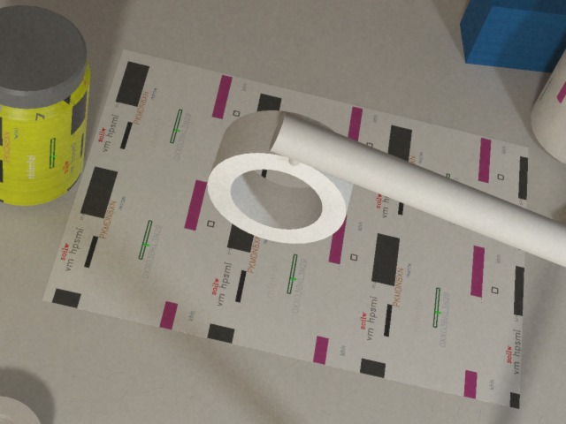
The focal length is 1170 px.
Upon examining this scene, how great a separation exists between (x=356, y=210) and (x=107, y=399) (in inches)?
8.45

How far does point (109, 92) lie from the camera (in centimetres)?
79.6

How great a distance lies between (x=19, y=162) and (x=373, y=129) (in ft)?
0.85

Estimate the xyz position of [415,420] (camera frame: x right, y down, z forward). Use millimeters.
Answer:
(79, 124, 699)

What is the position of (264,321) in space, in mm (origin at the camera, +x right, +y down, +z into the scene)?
(-11, 67, 718)

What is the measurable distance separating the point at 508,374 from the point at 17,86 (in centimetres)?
34.4

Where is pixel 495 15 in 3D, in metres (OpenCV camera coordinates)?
(0.152, -0.140, 0.834)

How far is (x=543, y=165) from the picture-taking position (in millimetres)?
832

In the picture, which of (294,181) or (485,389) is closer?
(485,389)

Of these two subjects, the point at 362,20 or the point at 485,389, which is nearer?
the point at 485,389

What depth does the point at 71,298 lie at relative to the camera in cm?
70.2

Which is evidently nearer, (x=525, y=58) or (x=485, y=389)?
(x=485, y=389)

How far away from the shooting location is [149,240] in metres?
0.73

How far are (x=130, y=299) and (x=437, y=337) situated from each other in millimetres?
193

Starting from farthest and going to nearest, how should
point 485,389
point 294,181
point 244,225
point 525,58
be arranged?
point 525,58 → point 294,181 → point 485,389 → point 244,225

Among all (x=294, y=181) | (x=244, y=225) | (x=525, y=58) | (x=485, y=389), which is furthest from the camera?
(x=525, y=58)

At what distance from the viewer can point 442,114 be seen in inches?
33.16

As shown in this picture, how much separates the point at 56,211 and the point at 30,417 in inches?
5.91

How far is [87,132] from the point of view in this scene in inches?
30.47

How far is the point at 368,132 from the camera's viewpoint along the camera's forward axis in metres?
0.82

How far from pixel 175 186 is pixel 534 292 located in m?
0.24

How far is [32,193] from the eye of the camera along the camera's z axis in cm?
71.7

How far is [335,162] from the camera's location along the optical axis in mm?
364
